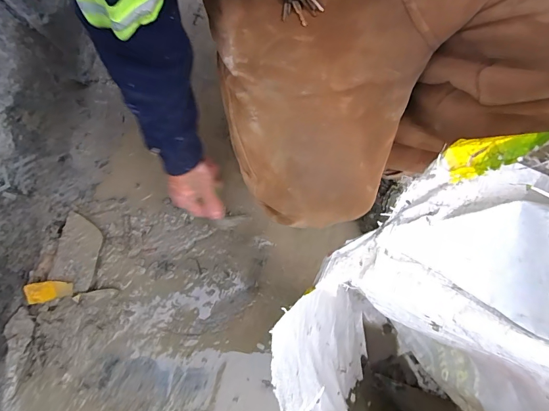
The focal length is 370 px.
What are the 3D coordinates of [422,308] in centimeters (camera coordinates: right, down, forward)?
(9.6, 6.7, 24.5)

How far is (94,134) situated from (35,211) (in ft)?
0.59

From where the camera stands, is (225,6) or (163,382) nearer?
(225,6)

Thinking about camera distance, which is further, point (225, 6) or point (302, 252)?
point (302, 252)

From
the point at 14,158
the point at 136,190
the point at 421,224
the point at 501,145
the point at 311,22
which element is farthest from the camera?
the point at 136,190

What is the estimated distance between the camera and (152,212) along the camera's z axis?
26.16 inches

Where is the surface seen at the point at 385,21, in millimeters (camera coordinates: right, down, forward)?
(108, -180, 356)

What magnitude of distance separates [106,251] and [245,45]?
42.6cm

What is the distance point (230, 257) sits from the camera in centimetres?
64.4

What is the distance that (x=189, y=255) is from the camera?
648mm

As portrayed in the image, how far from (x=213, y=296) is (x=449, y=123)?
44.0 cm

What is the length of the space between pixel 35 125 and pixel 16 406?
0.43 m

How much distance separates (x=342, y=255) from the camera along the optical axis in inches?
11.34

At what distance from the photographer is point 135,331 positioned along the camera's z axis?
0.60m

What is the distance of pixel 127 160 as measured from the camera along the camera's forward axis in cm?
70.2

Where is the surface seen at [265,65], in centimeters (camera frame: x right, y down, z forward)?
(-1.0, -15.1, 39.4)

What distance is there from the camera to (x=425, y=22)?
1.113 ft

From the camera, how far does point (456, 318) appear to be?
226mm

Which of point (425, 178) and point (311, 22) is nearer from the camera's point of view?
point (425, 178)

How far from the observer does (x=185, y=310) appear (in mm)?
619

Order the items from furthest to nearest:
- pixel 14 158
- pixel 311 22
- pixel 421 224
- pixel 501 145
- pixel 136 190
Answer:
pixel 136 190 > pixel 14 158 > pixel 311 22 > pixel 421 224 > pixel 501 145

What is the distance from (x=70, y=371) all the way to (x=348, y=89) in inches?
22.78

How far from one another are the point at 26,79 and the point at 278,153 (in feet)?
1.50
